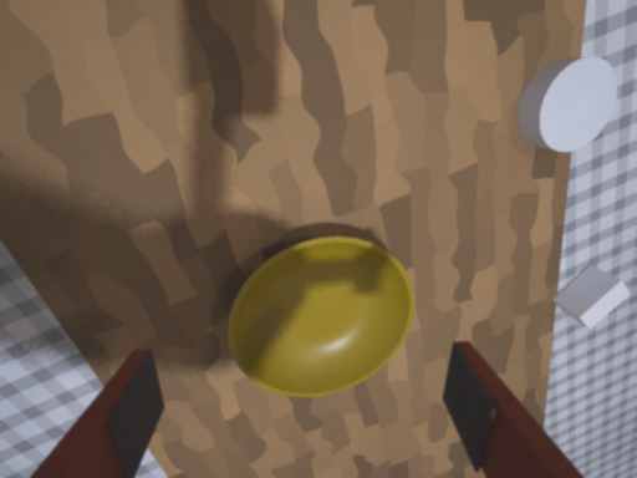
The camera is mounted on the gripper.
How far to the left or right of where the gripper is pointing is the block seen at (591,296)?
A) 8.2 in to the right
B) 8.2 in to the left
A
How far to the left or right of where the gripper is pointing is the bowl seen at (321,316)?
0.4 in to the right
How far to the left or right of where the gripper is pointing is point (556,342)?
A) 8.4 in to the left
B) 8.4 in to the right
B
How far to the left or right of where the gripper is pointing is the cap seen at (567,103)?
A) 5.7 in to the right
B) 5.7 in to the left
A
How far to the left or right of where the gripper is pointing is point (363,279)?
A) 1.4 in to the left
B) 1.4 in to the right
B
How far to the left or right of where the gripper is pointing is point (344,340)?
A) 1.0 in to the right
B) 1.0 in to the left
A
